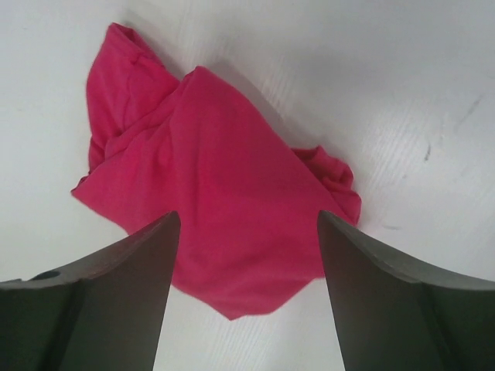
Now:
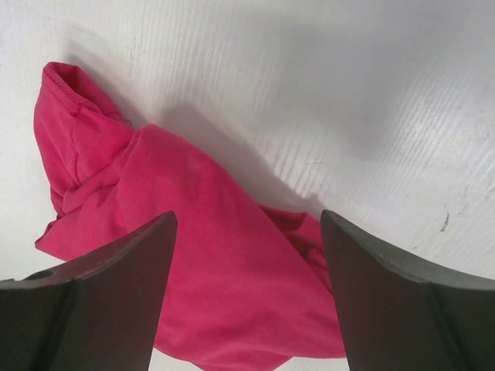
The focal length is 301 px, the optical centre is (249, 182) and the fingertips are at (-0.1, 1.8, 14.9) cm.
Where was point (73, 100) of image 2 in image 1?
[133, 51]
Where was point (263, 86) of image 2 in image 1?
[288, 46]
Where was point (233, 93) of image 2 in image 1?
[264, 51]
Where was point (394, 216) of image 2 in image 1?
[388, 148]
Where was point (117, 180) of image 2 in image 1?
[163, 120]
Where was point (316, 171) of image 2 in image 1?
[327, 116]
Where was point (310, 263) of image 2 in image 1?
[325, 186]
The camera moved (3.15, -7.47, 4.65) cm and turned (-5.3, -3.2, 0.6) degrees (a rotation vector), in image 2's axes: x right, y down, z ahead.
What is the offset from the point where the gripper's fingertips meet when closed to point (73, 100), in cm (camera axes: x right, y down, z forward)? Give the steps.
Match in image 1: (133, 51)
Lens distortion: small
With the camera's turn undone = (133, 51) rotated by (5.3, 3.2, -0.6) degrees = (146, 21)
Disparity in y = 21 - 100 = -79 px
Pixels from centre = 21 - 182 = -161 px
Depth = (focal length * move down - pixels from centre * move ahead) / disparity = (301 * (-7.47) - (-161) * 4.65) / (-79) = (-2248.47 - (-748.65)) / (-79) = -1499.82 / (-79) = 19.0 cm
Right of the camera = (x - centre x) * depth / focal length = (73 - 249) * 19.0 / 301 = -11.1 cm
Down from the camera = (y - centre y) * depth / focal length = (100 - 182) * 19.0 / 301 = -5.2 cm
Offset = (right, down, depth) - fingertips = (-11.1, -5.2, 19.0) - (-0.1, 1.8, 14.9) = (-11.0, -7.0, 4.1) cm
Would the fingertips close on that exact spot? no
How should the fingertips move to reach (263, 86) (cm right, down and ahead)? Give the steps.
Match in image 1: (288, 46)
Lens distortion: small
With the camera's turn undone = (288, 46) rotated by (5.3, 3.2, -0.6) degrees = (306, 9)
Disparity in y = 9 - 86 = -77 px
Pixels from centre = 9 - 182 = -173 px
Depth = (focal length * move down - pixels from centre * move ahead) / disparity = (301 * (-7.47) - (-173) * 4.65) / (-77) = (-2248.47 - (-804.45)) / (-77) = -1444.02 / (-77) = 18.8 cm
Right of the camera = (x - centre x) * depth / focal length = (263 - 249) * 18.8 / 301 = 0.9 cm
Down from the camera = (y - centre y) * depth / focal length = (86 - 182) * 18.8 / 301 = -6.0 cm
Offset = (right, down, depth) - fingertips = (0.9, -6.0, 18.8) - (-0.1, 1.8, 14.9) = (1.0, -7.8, 3.9) cm
Would the fingertips close on that exact spot? no
